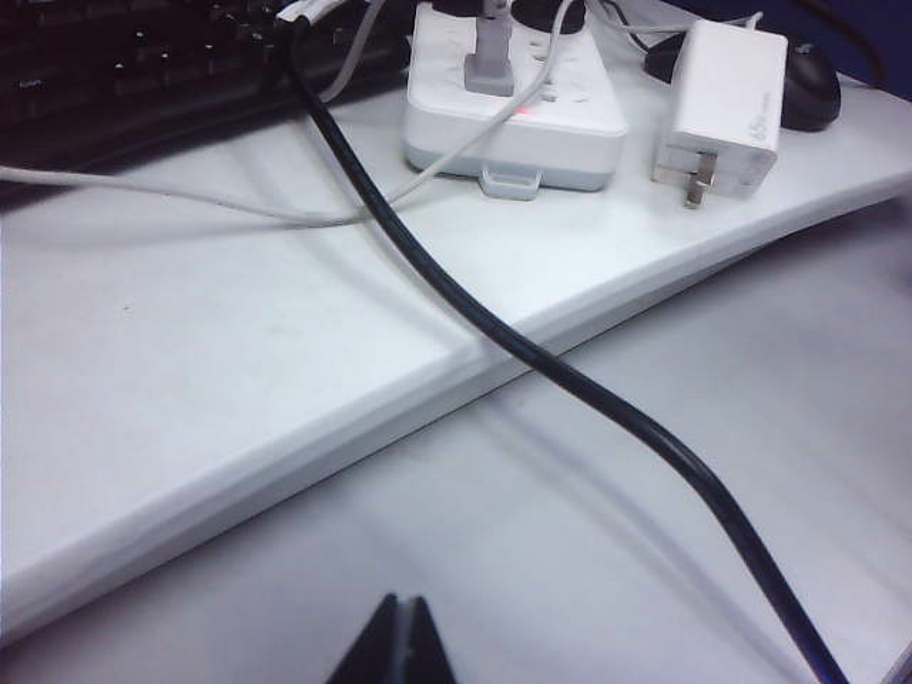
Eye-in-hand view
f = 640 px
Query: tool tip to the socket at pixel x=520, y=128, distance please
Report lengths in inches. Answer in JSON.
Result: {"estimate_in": 8.0}
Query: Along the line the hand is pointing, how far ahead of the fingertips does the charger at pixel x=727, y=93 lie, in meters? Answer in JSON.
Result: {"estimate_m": 0.224}
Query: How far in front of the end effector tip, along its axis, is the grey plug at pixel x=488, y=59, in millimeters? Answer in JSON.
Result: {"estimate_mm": 217}
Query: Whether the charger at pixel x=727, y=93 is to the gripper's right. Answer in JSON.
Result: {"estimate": true}
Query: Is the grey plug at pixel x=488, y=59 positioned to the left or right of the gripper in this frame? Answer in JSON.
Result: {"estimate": "right"}
